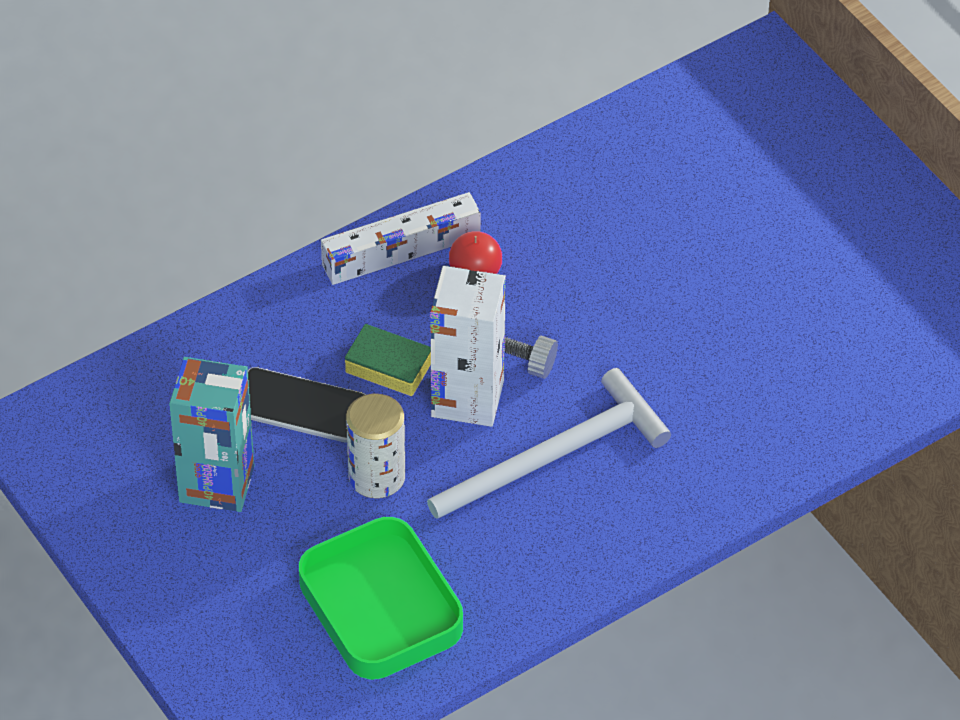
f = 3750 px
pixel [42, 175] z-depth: 5.83 meters
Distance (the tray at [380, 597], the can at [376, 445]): 0.17 meters
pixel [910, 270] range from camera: 4.57 meters
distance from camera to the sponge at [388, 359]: 4.44 meters
